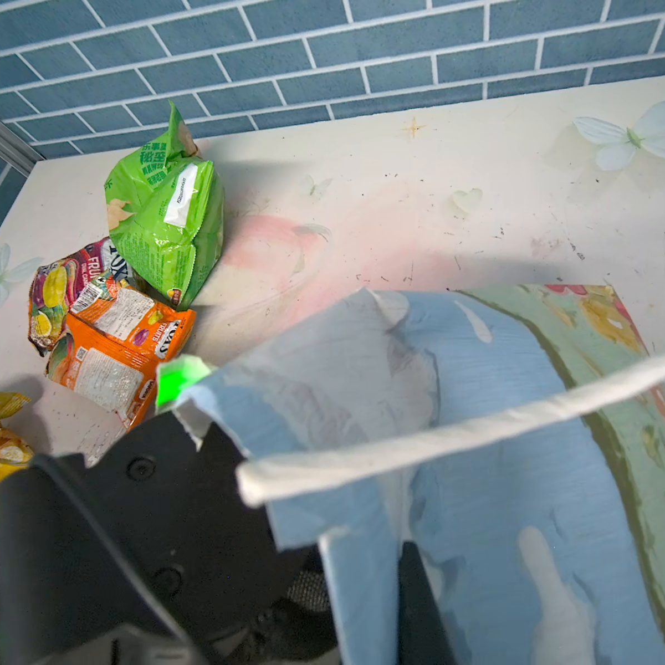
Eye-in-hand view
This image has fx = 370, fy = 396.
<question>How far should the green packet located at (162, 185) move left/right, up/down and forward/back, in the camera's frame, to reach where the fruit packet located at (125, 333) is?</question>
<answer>0.036 m left, then 0.146 m down, then 0.005 m back.</answer>
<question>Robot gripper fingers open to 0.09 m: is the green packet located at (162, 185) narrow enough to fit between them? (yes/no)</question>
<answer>No.</answer>
